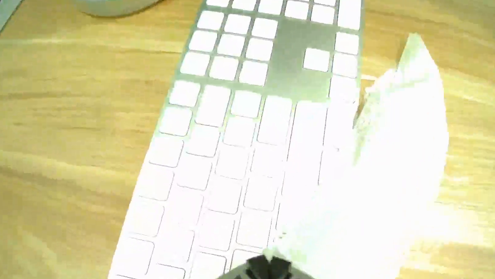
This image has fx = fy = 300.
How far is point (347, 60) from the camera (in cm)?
18.8
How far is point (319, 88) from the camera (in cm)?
18.0
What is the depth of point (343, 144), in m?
0.169
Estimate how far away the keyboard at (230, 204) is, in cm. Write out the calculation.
True size ≈ 8.5 cm
Edges: (140, 172), (286, 225)
Size in pixels = √((286 − 140)² + (225 − 172)²) = 155 px
Depth = focal length × true size / size in pixels = 300 × 8.5 / 155 = 16.5 cm
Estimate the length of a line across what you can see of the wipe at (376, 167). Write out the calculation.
True size ≈ 6.0 cm
Edges: (341, 146), (432, 203)
Size in pixels = √((432 − 341)² + (203 − 146)²) = 107 px
